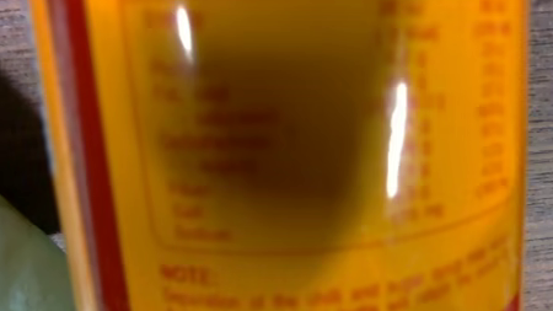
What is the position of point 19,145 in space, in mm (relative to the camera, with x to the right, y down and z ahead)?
(-50, -2, 83)

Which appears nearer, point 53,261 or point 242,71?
point 242,71

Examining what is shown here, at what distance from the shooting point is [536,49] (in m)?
0.076

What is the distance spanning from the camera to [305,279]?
47mm

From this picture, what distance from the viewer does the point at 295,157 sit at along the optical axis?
4.5 centimetres

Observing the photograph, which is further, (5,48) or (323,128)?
(5,48)

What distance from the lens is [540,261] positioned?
9.6 cm

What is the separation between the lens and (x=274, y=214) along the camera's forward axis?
0.151 feet

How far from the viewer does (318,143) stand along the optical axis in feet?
0.148

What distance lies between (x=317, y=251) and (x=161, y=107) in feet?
0.080

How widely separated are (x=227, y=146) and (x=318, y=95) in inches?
0.46

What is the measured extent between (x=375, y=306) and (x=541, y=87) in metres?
0.063

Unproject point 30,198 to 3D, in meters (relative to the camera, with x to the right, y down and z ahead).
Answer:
(-0.051, 0.009, 0.087)

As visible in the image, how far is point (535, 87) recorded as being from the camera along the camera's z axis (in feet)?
0.258

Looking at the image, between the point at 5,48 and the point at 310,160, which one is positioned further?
the point at 5,48

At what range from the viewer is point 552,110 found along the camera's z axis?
80mm

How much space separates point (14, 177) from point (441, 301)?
84 millimetres

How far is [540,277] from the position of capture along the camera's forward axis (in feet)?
0.320

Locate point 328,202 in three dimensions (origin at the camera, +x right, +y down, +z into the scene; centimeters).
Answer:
(0.6, 0.5, 4.6)

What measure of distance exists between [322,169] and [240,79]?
0.013 m
